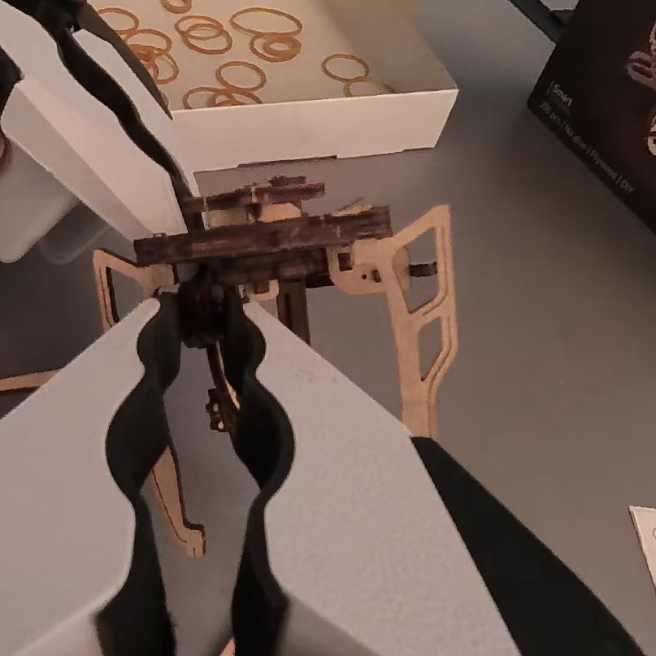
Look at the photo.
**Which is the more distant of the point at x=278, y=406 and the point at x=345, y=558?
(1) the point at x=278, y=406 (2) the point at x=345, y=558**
1

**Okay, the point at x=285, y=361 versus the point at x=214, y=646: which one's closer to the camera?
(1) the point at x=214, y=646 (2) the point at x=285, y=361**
2

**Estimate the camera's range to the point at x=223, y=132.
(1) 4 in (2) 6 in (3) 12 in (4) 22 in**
3

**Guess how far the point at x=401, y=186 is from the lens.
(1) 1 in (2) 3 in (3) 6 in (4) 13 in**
4

